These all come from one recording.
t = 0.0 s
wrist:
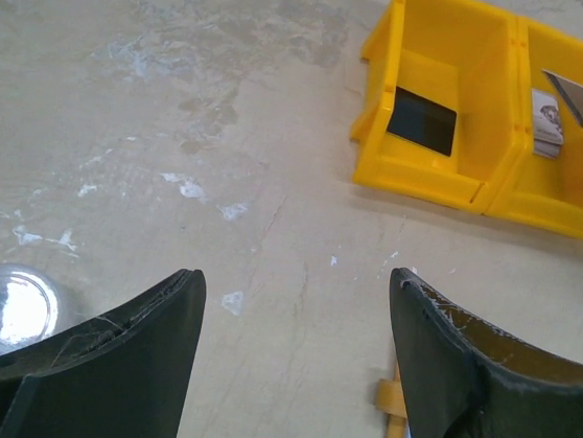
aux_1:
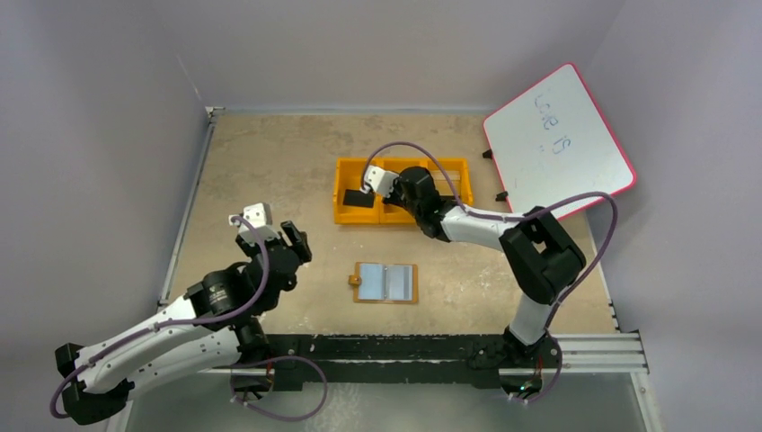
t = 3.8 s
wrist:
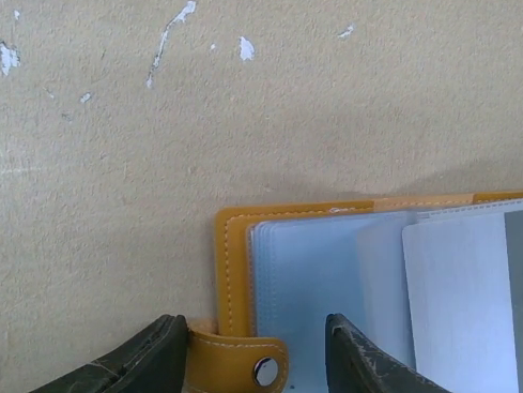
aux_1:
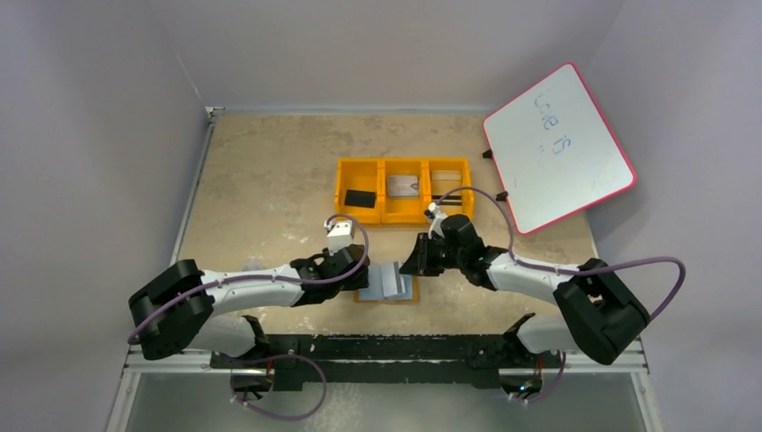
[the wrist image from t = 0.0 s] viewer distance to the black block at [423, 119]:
0.428 m.
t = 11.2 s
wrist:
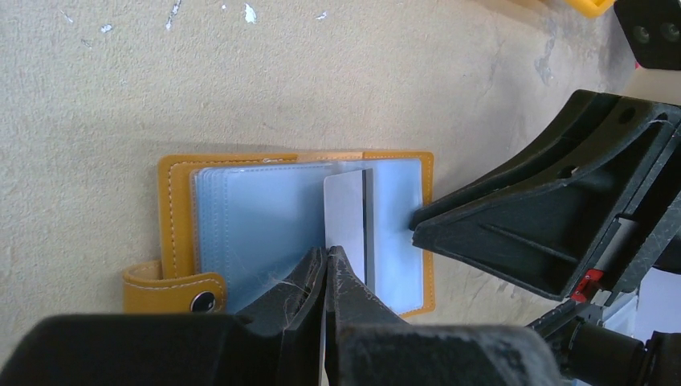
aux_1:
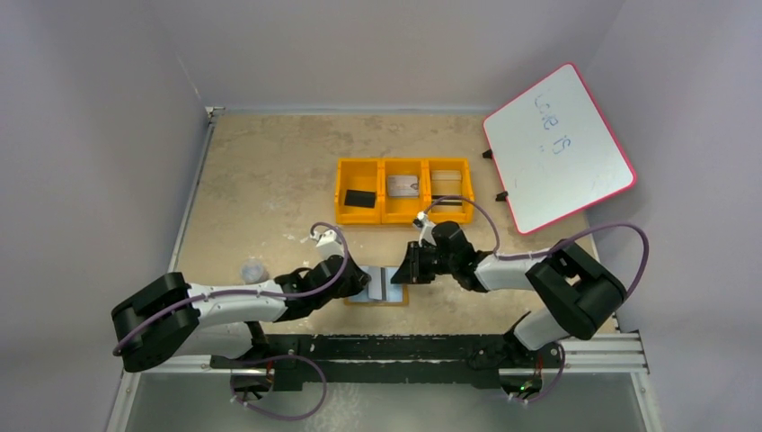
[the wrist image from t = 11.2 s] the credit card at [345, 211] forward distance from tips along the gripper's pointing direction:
0.028 m.
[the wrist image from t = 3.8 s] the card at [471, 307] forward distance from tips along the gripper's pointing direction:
0.016 m.
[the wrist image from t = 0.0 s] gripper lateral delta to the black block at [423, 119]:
Right by 0.107 m.
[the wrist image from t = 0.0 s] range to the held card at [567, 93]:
0.377 m.
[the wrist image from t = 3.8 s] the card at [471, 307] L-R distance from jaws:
Right by 0.079 m.
